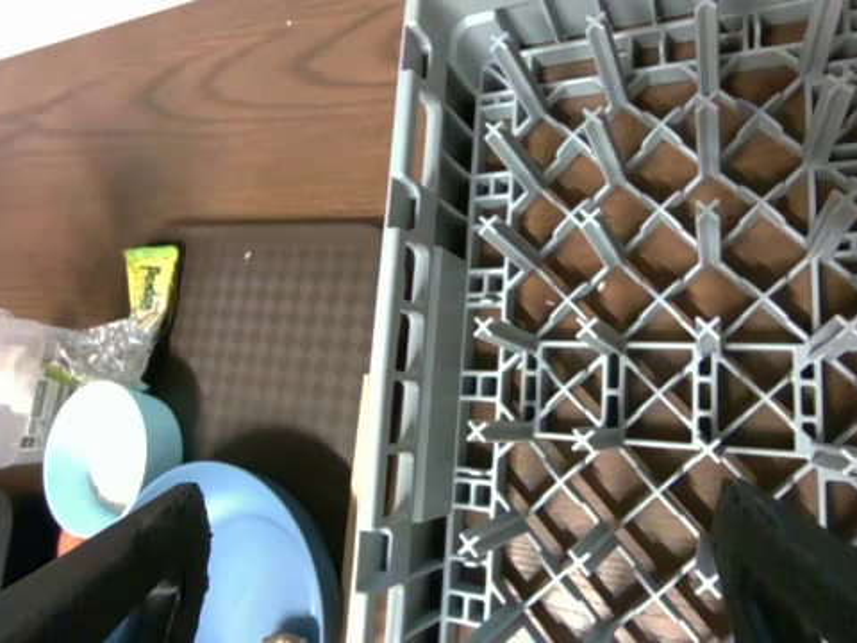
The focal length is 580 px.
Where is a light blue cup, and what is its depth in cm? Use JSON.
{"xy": [116, 429], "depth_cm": 48.5}
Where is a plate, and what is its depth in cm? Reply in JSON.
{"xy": [270, 595], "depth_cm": 41.3}
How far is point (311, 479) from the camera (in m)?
0.421
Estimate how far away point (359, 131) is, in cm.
46.3
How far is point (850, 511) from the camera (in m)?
0.286
